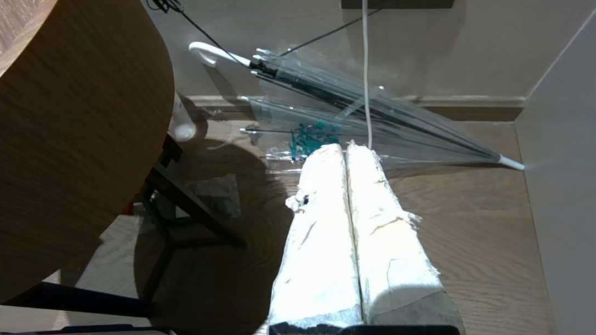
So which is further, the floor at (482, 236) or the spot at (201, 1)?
the floor at (482, 236)
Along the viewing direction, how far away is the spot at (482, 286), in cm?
67.3 cm
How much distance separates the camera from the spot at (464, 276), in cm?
68.4 cm
